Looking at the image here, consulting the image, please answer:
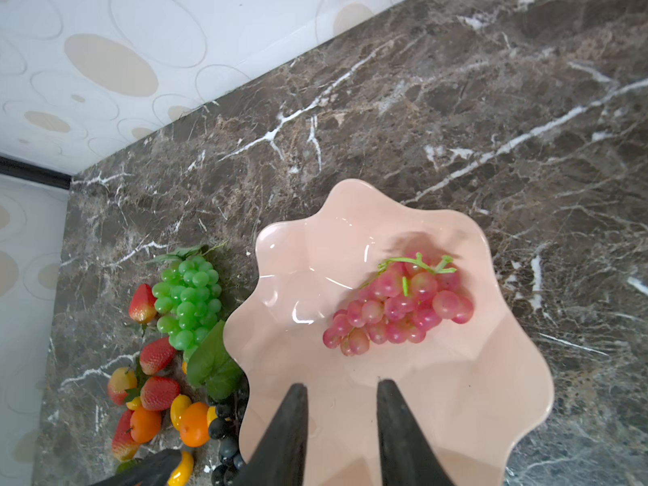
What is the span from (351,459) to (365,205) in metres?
0.201

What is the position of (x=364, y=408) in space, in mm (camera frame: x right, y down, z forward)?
(38, 141, 247)

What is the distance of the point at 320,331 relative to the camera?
28.2 cm

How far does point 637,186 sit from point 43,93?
753 millimetres

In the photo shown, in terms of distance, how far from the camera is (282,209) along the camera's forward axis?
34.3 centimetres

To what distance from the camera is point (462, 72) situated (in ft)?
0.827

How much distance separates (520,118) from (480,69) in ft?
0.202

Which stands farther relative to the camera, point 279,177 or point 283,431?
point 279,177

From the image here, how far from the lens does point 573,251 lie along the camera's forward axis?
7.58 inches

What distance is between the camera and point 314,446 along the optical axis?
9.51 inches

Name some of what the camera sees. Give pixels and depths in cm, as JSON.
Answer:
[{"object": "black grapes", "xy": [224, 424], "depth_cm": 28.8}]

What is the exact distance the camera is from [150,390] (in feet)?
1.250

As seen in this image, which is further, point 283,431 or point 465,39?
point 465,39

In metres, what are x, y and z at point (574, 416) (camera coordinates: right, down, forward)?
(0.178, 0.116, 0.181)

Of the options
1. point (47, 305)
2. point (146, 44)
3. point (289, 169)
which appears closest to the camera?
point (289, 169)

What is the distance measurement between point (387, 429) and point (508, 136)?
0.249m

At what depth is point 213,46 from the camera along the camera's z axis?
37.9cm

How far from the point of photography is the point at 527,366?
15.1 cm
